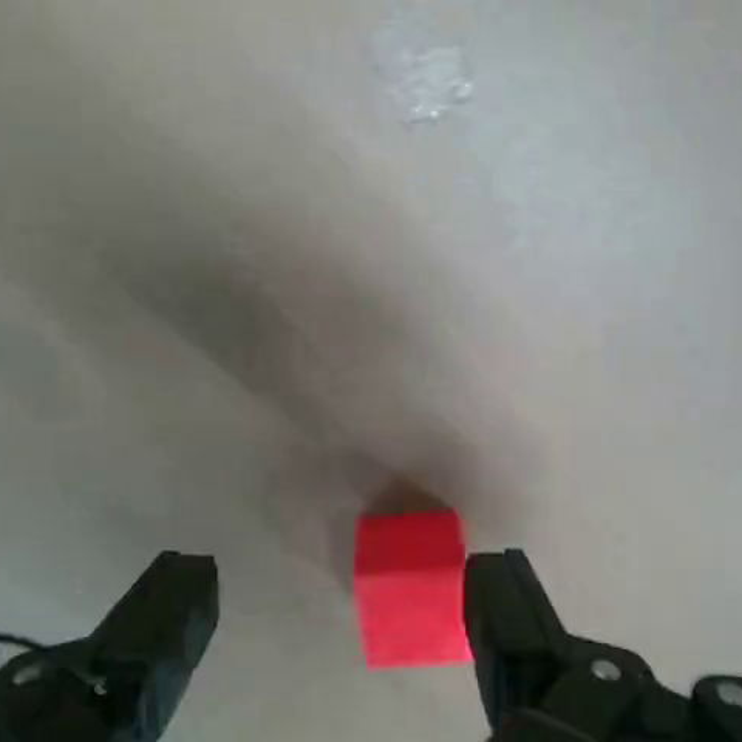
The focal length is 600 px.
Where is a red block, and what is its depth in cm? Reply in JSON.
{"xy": [407, 555], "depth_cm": 18.3}
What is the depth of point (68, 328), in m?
0.189
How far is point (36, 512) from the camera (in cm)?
20.7
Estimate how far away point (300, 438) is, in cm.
20.0
